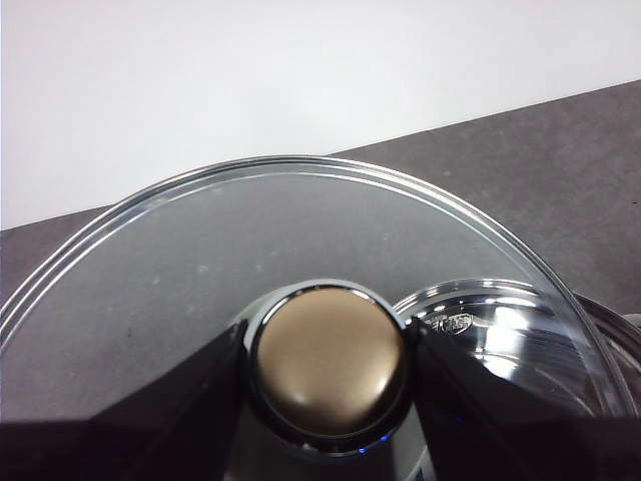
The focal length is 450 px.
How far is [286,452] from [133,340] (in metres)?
0.499

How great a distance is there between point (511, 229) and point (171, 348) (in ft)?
1.536

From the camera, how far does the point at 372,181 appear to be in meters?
0.191

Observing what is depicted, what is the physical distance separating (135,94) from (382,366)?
0.685m

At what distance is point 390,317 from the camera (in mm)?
116

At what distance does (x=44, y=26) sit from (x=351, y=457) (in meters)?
0.700

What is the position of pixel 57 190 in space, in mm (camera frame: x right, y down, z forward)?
(-437, -81, 738)

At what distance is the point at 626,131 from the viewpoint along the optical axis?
29.63 inches

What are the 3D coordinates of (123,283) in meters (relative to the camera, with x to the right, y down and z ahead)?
(-0.250, 0.051, 0.558)

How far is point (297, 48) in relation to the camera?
2.259 ft

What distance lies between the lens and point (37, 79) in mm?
631

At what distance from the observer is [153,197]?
176 millimetres

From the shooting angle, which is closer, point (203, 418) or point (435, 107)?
point (203, 418)

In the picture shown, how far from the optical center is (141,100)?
682 millimetres

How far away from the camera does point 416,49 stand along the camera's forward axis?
73.3 centimetres

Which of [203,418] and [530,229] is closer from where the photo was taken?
[203,418]

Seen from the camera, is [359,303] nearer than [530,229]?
Yes

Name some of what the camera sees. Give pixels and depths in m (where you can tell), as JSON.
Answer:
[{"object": "knob", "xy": [330, 366], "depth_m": 0.105}, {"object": "lid", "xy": [201, 261]}]
